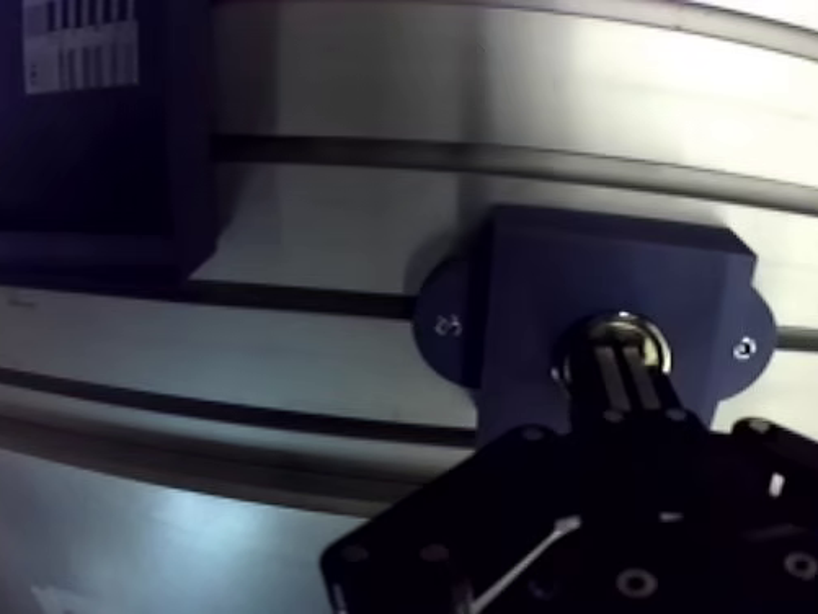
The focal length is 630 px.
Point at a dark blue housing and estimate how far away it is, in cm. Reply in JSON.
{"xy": [616, 270], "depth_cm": 16.9}
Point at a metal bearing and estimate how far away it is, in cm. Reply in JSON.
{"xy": [627, 322], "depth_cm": 17.3}
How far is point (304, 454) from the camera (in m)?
0.229
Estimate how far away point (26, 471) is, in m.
0.221
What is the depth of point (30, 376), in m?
0.217
